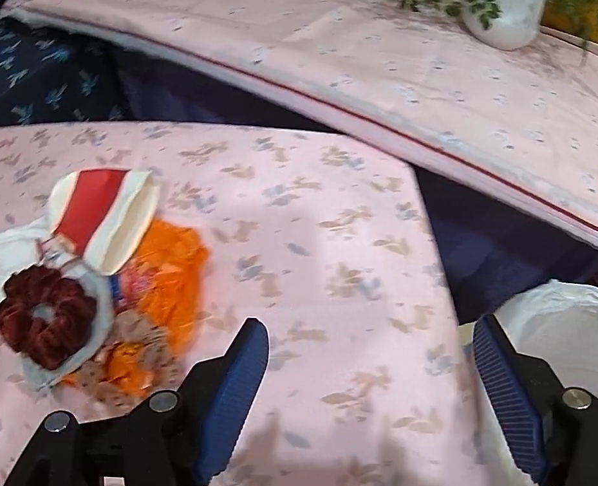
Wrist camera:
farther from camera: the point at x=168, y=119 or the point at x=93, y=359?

Between the point at x=168, y=119 and the point at x=93, y=359, the greater distance from the camera belongs to the point at x=168, y=119.

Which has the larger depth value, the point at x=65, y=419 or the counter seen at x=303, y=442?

Comparing how far the point at x=65, y=419 and the counter seen at x=303, y=442 are from the camera, the farther is the counter seen at x=303, y=442.

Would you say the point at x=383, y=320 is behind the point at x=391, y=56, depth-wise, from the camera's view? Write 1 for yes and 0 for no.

0

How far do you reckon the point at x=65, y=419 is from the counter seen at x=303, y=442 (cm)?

The point at x=65, y=419 and the counter seen at x=303, y=442 are 19.4 centimeters apart.

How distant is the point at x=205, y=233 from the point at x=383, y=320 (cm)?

Measured point to point, the point at x=383, y=320 and the point at x=205, y=233 are 16.5 centimeters apart.

